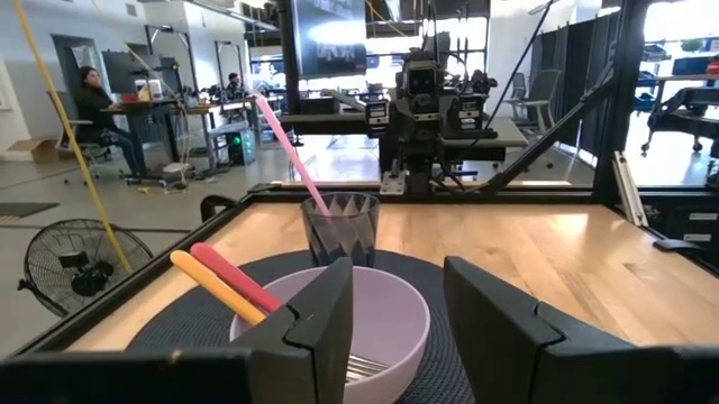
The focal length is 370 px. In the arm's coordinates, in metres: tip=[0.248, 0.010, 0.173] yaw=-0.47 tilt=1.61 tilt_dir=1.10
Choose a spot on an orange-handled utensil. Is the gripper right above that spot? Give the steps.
Orange-handled utensil: pixel (212, 282)
Where the gripper would land: below the image
Offset right in the image ≈ -0.125 m
Offset up in the image ≈ 0.140 m
Image right, in the arm's axes = (cos(yaw), sin(yaw)) = (cos(-0.47), sin(-0.47)) = (0.892, -0.453)
Image up, in the arm's axes = (-sin(yaw), cos(yaw)) = (0.453, 0.892)
Move = offset right × image right + offset up × image up = -0.125 × (0.892, -0.453) + 0.140 × (0.453, 0.892) = (-0.048, 0.182) m
New position = tip + move = (0.248, 0.010) + (-0.048, 0.182) = (0.200, 0.192) m
Distance to move = √((-0.048)² + 0.182²) = 0.188 m
Lined up (within 0.02 m)? 0.188 ≥ 0.02, so no
